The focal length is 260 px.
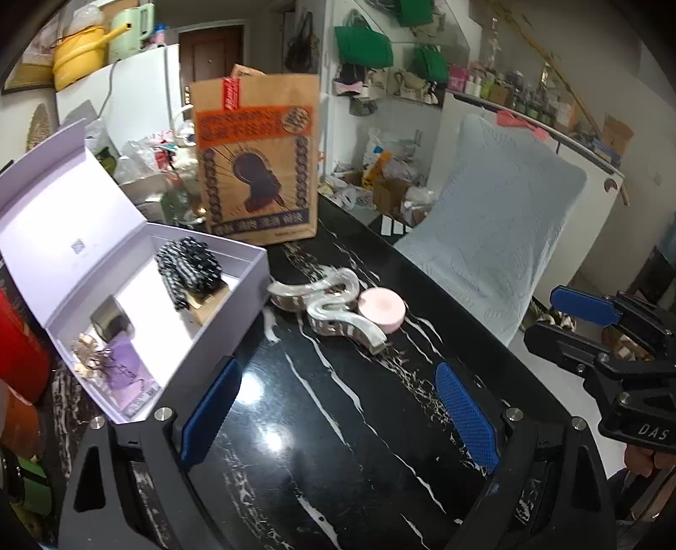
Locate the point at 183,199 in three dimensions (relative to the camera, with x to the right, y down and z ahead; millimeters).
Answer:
(-278, -138, 397)

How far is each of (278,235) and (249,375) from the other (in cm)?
20.3

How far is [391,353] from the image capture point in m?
0.250

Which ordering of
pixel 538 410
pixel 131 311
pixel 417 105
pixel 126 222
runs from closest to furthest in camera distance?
pixel 538 410 < pixel 131 311 < pixel 126 222 < pixel 417 105

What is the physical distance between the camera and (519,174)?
23.16 inches

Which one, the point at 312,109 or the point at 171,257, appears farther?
the point at 312,109

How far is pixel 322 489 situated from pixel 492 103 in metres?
1.714

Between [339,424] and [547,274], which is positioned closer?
[339,424]

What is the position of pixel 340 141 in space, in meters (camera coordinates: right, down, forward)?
(0.020, -1.091, 1.934)

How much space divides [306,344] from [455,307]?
0.189 metres

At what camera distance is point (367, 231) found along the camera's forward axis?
1.347ft

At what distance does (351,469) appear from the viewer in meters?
0.165

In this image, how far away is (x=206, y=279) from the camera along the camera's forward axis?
0.228 m

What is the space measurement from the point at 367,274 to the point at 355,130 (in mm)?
2016

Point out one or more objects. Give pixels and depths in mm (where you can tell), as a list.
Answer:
- small metal cube (109, 322)
- paper bag (257, 160): 284 mm
- black marble table (338, 424): 195 mm
- pink round tin (382, 309): 263 mm
- open lilac box (236, 296): 227 mm
- black spiky clip (189, 267): 222 mm

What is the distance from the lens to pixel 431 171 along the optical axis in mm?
1615

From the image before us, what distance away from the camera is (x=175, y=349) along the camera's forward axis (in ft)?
0.749

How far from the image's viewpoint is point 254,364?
0.231 metres
